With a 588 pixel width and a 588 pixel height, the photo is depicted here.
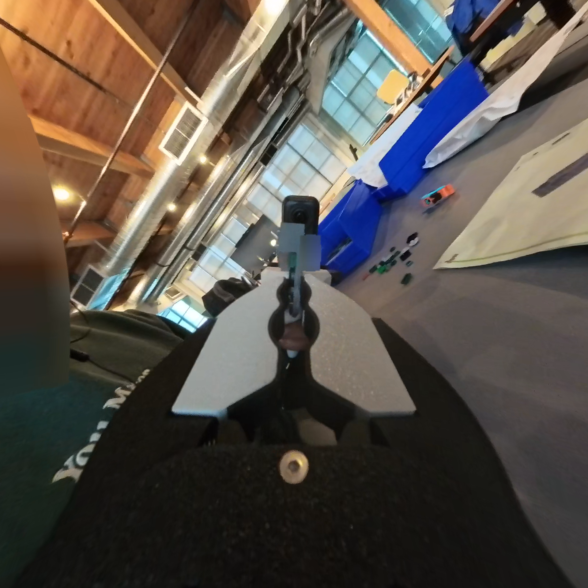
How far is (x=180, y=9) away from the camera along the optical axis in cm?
277.7

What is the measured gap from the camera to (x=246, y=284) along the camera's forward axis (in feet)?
5.836

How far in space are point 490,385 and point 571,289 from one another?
7.9cm

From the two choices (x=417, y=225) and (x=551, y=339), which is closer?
(x=551, y=339)

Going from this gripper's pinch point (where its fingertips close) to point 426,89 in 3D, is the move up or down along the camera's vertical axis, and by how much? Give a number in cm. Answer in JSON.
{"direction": "up", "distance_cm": 226.2}

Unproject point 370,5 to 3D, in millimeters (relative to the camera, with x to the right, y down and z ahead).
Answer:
(1039, -3938, 3369)

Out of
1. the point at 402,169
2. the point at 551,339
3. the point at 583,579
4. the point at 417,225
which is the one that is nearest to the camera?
the point at 583,579

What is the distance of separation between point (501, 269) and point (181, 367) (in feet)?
0.839

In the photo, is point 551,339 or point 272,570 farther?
point 551,339

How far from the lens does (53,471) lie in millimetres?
159

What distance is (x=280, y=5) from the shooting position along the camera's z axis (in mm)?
2976

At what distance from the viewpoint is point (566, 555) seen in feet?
0.310

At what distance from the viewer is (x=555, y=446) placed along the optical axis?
0.116 metres

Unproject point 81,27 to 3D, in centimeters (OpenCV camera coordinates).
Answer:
(-190.8, -238.9, 221.0)

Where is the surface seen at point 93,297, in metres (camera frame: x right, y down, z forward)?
(-3.048, 0.049, 3.757)

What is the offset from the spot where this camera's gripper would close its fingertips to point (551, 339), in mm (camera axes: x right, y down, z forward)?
(152, 35, 2)

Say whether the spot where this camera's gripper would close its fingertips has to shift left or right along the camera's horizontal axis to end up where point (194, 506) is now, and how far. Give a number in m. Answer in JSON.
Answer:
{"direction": "left", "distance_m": 0.018}

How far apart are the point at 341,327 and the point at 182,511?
0.066 metres

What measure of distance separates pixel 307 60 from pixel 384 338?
6.443 meters

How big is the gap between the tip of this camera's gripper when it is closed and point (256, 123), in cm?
592.8

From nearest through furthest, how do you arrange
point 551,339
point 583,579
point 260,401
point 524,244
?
point 260,401, point 583,579, point 551,339, point 524,244

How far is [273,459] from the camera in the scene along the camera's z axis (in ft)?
0.166

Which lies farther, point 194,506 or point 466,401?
point 466,401

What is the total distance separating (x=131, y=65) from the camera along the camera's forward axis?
9.034 ft

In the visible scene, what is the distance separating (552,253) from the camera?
0.183 metres

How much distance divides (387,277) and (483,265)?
0.505ft

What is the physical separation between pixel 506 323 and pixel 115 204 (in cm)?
499.2
